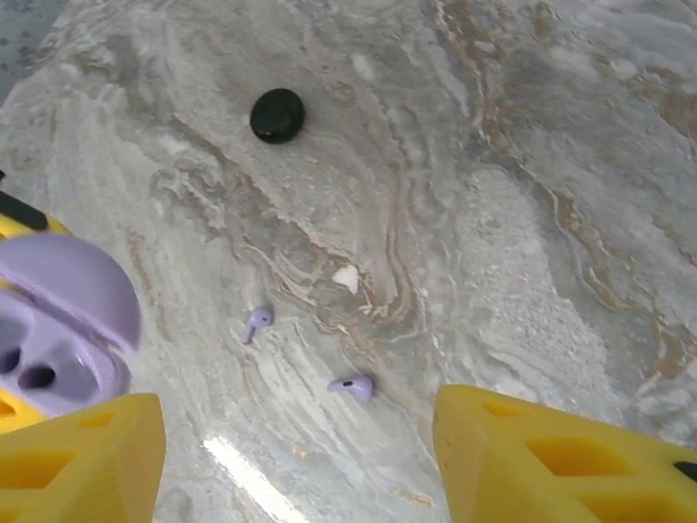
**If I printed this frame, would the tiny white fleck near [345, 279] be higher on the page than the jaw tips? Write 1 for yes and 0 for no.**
1.

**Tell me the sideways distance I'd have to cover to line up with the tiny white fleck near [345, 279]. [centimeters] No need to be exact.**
4cm right, more or less.

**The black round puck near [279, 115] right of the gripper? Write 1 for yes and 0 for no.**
0

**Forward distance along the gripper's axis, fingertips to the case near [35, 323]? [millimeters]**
37mm from the fingertips.

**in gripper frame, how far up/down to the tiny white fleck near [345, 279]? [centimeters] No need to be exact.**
The gripper should go 13cm down.

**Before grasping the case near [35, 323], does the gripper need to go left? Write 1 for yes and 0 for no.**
1

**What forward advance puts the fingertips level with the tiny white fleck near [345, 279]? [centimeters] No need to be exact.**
Around 26cm forward.

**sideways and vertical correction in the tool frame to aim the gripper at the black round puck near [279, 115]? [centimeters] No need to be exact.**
It's 1cm left and 3cm down in the gripper's frame.

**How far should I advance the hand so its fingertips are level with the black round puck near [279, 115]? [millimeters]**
354mm ahead.

